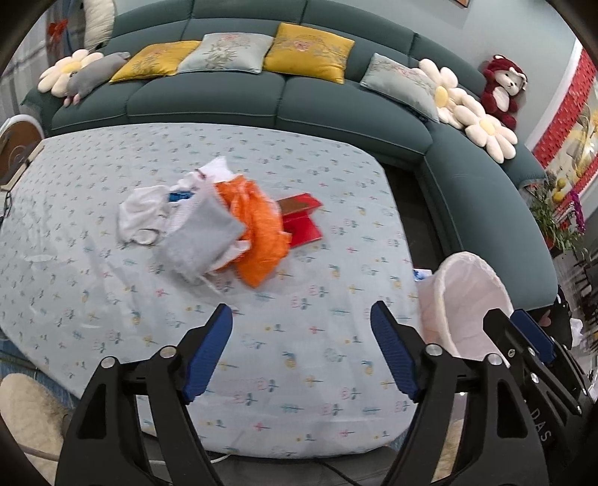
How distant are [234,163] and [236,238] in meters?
0.221

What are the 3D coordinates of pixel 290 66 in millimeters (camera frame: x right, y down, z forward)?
(-42, -835, 855)

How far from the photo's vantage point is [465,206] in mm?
637

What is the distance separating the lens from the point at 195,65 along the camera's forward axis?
2.442 feet

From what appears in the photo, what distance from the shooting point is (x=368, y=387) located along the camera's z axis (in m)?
0.229

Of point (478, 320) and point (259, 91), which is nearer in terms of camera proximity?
point (478, 320)

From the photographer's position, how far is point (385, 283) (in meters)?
0.316

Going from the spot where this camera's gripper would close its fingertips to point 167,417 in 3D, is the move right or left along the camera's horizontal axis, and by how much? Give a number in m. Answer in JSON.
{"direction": "left", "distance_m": 0.038}

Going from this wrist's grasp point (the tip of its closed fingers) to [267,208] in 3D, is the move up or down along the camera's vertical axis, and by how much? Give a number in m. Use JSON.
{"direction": "up", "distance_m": 0.078}

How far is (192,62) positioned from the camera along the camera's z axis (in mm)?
737

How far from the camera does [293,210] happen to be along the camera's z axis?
0.979 ft

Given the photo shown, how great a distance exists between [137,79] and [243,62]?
0.558 m

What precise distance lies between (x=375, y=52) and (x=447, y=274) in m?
1.344

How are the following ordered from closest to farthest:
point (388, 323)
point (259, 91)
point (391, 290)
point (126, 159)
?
point (388, 323)
point (391, 290)
point (126, 159)
point (259, 91)

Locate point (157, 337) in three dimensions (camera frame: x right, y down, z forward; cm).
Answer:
(-16.5, 10.9, 21.4)

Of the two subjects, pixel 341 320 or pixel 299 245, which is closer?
pixel 341 320

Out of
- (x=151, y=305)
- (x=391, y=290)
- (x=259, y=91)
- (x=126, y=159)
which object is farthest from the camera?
(x=259, y=91)

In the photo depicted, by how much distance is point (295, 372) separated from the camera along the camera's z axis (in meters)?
0.229

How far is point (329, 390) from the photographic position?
222mm

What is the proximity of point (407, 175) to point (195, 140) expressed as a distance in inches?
47.00

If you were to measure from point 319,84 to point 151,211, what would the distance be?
91.8 cm

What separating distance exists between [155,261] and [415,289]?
378 millimetres

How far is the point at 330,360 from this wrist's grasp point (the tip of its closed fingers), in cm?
15.6

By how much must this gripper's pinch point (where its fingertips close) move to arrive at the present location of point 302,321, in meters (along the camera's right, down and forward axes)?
(0.003, 0.059, 0.134)

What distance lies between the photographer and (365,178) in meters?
0.444

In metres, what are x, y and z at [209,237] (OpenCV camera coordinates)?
(-0.102, -0.006, 0.246)
